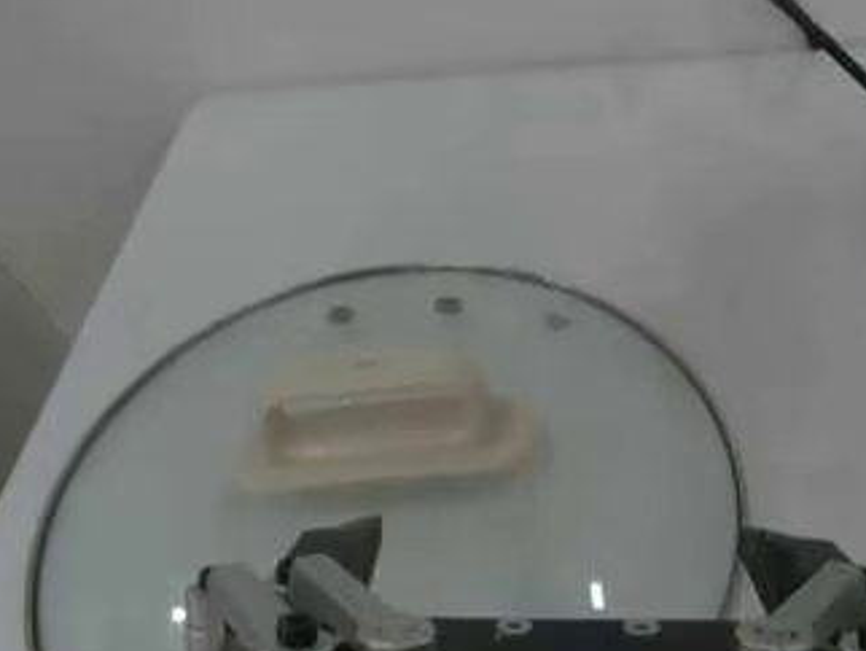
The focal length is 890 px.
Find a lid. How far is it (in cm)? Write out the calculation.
Location: (447, 399)
Edges: (30, 642), (691, 376)
Size in pixels = √((691 - 30)² + (642 - 376)²) = 713 px
Actual size ≈ 28.6 cm
Distance = focal length · actual size / size in pixels = 890 · 28.6 / 713 = 35.7 cm
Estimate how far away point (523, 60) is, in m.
0.643
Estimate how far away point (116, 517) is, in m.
0.360
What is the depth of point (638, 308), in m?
0.449
